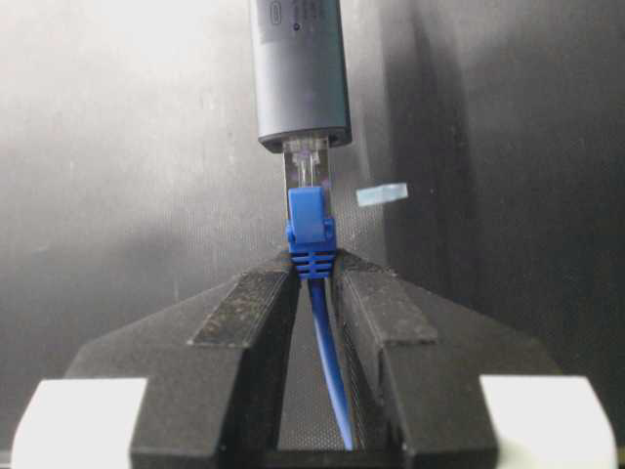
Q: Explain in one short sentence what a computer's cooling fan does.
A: It moves air through the computer to carry heat away from its parts.
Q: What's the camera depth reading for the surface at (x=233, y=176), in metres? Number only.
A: 0.24
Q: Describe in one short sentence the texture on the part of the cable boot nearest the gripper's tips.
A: It has a row of raised ridges with slots between them.
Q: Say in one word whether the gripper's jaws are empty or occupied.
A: Occupied
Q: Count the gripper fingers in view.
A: Two fingers
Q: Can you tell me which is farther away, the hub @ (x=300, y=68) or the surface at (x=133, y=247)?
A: surface at (x=133, y=247)
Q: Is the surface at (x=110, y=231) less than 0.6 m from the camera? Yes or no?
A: Yes.
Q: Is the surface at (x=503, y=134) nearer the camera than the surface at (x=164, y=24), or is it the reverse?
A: surface at (x=503, y=134)
